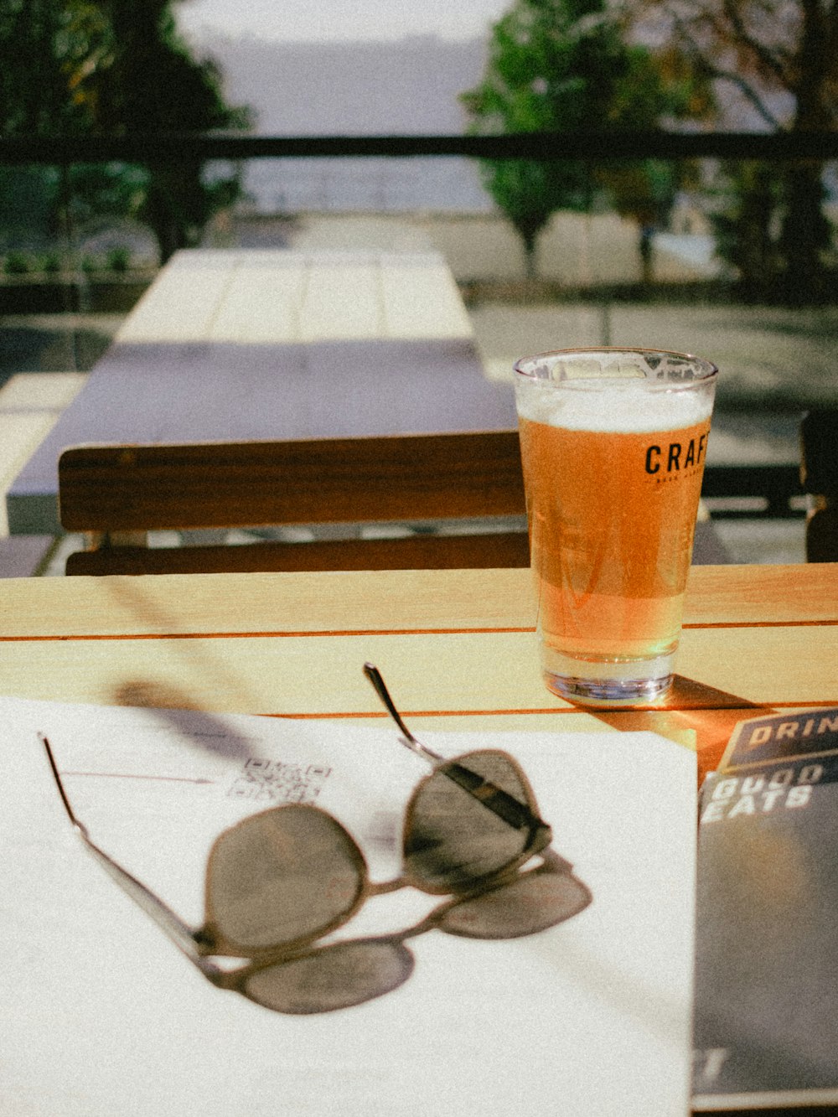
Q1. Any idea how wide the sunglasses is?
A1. 134 mm

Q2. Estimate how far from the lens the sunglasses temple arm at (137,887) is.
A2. 526 mm

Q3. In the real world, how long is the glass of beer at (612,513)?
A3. 143 mm

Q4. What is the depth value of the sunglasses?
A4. 526 mm

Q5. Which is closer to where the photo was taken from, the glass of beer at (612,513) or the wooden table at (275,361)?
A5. the glass of beer

